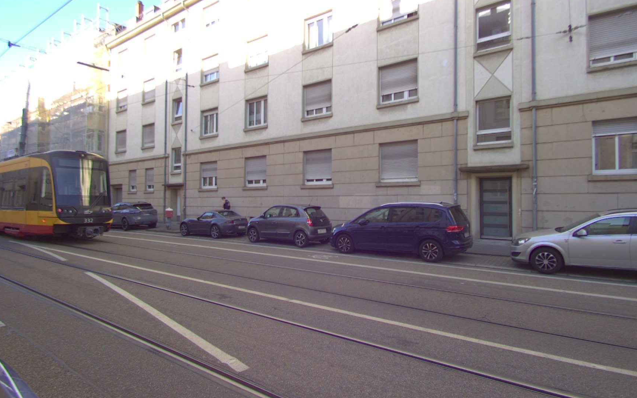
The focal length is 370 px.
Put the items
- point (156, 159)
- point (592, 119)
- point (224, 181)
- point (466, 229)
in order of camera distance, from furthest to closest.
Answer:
point (156, 159), point (224, 181), point (592, 119), point (466, 229)

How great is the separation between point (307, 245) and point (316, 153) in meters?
5.95

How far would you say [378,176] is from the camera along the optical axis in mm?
15788

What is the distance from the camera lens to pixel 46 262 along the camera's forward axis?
904cm

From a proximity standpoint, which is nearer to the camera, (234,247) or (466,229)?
(466,229)

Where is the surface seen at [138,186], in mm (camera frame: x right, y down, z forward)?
(-13614, -915, 27295)

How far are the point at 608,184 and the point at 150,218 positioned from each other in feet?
69.0

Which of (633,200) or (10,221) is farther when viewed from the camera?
(10,221)

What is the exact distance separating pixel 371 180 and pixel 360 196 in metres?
0.83

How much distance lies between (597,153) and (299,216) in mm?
9720

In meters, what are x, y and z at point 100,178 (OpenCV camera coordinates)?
(-9.00, -0.83, 14.80)

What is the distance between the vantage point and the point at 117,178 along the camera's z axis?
13928 millimetres

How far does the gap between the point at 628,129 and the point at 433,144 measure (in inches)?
223

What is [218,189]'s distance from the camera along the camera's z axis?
21.8 metres

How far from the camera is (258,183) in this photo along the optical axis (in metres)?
20.8

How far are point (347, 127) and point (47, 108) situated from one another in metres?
35.2

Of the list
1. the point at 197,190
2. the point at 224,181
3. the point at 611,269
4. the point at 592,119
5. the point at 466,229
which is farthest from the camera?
the point at 197,190

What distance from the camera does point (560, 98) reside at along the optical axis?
473 inches

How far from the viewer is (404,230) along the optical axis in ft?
35.7

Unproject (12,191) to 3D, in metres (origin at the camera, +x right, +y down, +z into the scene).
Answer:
(-13.05, -0.32, 15.11)

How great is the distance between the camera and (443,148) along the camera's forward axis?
1420 cm

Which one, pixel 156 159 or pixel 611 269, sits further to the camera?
pixel 156 159

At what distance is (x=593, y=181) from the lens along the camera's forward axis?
11.6 meters
